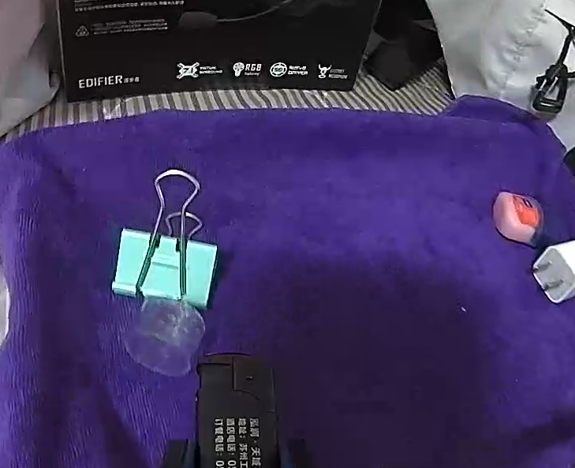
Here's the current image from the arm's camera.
depth at point x=291, y=291 (cm): 21.6
closer one (point x=23, y=437, point x=492, y=398): point x=23, y=437
point x=396, y=87 distance from viewpoint (cm): 38.6
point x=475, y=62 distance from lens (cm): 33.4
distance from camera to point x=88, y=130 (cm): 21.9
point x=396, y=87 → point x=291, y=291 length (cm): 24.4
point x=204, y=390 distance from viewpoint (cm): 11.8
